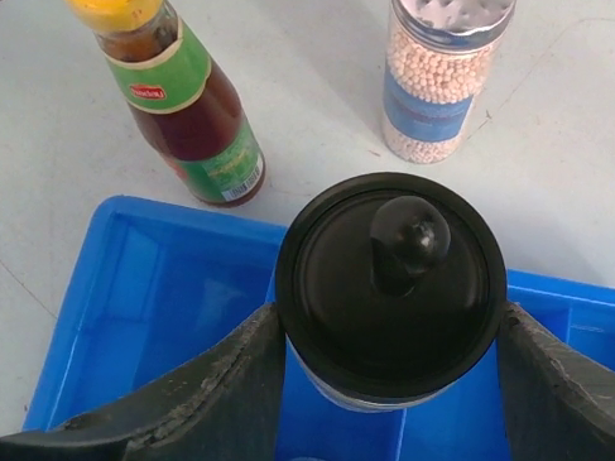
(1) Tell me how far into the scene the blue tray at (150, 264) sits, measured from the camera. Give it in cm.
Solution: 34.3 cm.
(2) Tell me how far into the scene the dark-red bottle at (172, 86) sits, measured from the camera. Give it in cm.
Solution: 24.7 cm.
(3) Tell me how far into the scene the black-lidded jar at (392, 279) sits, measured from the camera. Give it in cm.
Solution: 11.6 cm.
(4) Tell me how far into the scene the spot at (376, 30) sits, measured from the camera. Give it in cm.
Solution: 40.8 cm.
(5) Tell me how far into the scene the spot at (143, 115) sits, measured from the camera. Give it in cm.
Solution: 26.6 cm.
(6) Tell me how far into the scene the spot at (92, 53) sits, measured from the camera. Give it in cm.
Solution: 42.0 cm.
